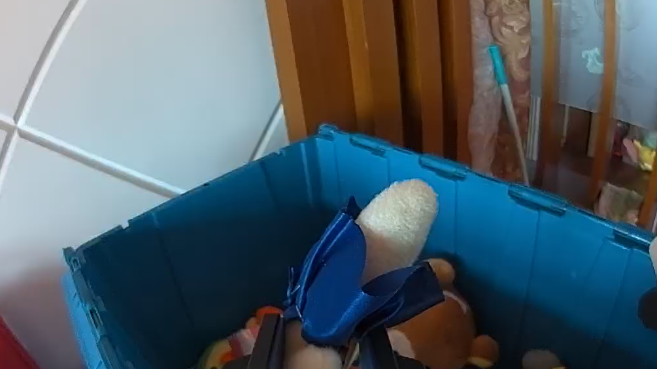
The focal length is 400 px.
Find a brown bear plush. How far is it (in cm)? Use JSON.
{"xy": [442, 336], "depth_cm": 42.9}
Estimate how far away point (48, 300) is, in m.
0.556
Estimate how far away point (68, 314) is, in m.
0.587
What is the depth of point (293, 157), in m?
0.579
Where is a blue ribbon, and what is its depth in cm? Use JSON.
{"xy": [329, 298], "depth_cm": 9.5}
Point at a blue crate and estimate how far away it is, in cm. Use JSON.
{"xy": [547, 274], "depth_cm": 37.4}
